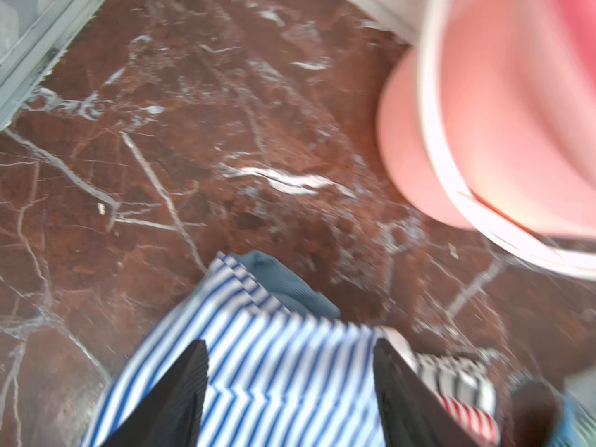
How far away does the plain blue cloth at (x=285, y=286) sit from the point where this was shot, in mm? Leave out the unit.

234

distance left right from fingers to the plain blue cloth at (x=285, y=286), in mm?

2 left

